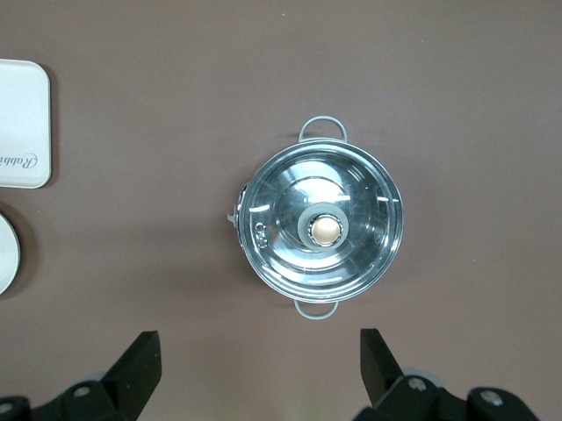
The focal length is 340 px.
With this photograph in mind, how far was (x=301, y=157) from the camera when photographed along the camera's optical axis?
1.707 feet

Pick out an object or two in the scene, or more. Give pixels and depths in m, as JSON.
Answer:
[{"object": "pot", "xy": [322, 230], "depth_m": 0.444}]

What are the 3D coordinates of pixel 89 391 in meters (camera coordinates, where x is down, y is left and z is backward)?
(0.055, 0.059, -0.103)

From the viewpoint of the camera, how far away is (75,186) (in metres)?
0.616

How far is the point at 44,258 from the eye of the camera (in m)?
0.631

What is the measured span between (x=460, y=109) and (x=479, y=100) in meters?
0.036

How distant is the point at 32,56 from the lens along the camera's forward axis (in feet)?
1.934

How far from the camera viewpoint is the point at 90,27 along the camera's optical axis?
0.585 m

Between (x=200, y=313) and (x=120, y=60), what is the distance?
1.580ft

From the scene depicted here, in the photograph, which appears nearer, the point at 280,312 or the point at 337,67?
the point at 337,67

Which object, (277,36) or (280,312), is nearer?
(277,36)

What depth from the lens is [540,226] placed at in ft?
2.077

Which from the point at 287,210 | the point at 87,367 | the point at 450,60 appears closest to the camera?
the point at 287,210

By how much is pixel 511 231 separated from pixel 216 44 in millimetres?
640

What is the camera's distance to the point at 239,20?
58.7cm

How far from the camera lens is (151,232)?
2.059 feet

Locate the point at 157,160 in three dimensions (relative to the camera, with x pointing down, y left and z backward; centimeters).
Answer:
(-9.4, 22.7, -61.3)

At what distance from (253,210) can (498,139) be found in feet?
1.532
